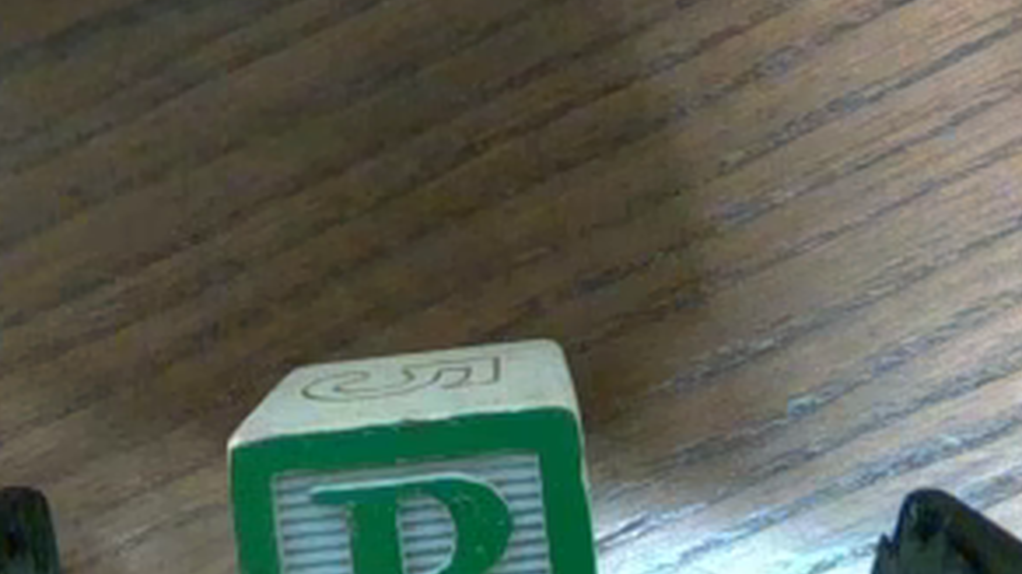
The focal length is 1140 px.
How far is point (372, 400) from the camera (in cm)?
10.3
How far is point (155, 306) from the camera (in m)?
0.125
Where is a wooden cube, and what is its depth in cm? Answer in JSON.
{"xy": [407, 456], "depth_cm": 9.4}
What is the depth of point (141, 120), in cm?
12.5
